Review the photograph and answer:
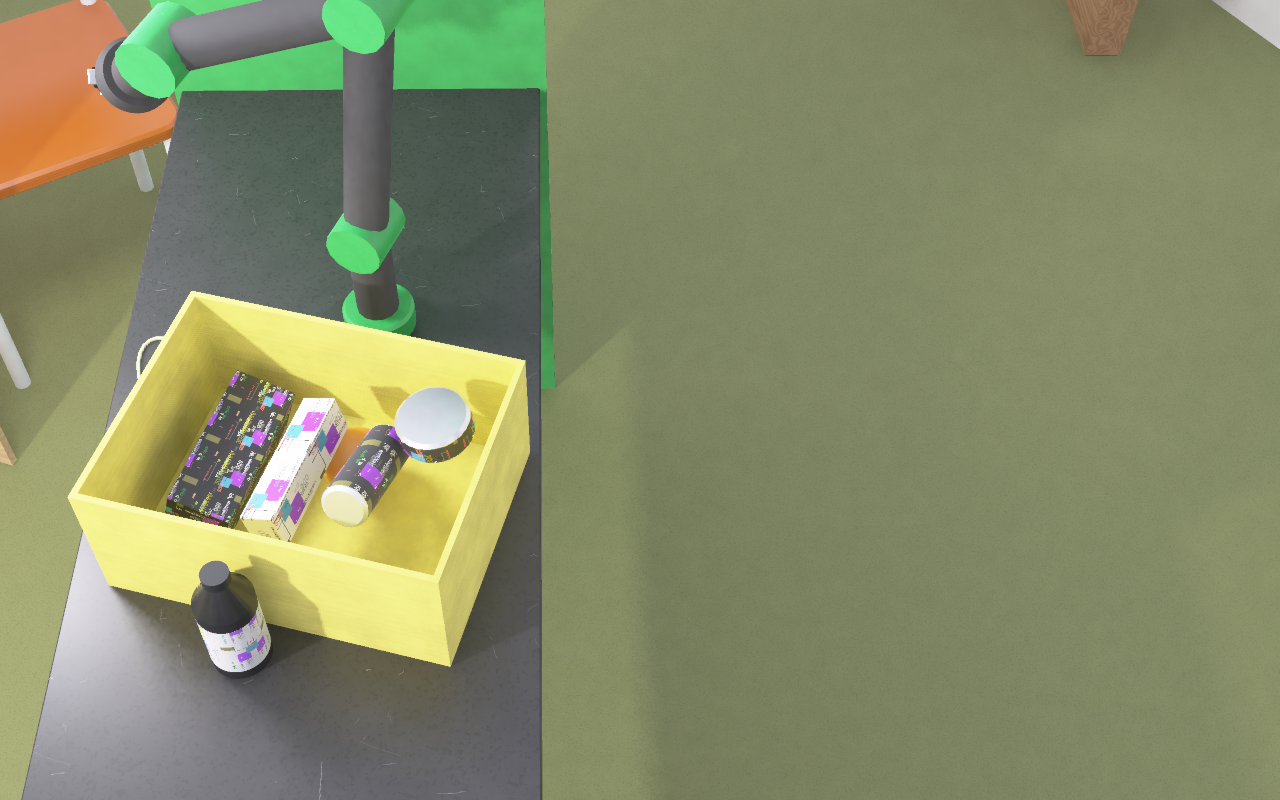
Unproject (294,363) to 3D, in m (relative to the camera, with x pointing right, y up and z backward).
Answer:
(-0.408, 0.043, -1.773)

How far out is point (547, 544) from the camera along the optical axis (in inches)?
100.87

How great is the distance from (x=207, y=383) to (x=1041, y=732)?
4.571 ft

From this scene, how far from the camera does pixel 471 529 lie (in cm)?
158.4

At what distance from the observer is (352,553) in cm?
170.5

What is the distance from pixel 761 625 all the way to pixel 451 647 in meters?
0.962

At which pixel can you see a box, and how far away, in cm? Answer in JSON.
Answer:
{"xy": [295, 470], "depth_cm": 161.8}

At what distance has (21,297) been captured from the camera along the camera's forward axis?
2.885 m

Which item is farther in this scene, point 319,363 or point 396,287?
point 396,287

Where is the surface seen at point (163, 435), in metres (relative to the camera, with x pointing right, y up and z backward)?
(-0.545, -0.041, -1.715)

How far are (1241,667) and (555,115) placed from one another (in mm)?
1768

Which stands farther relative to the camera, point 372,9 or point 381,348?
point 381,348

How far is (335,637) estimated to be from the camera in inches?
64.38

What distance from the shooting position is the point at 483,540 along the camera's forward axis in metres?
1.652

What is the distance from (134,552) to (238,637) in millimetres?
160

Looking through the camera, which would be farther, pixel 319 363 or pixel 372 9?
pixel 319 363

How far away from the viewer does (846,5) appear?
353.0cm

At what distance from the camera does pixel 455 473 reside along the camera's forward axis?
1779 mm
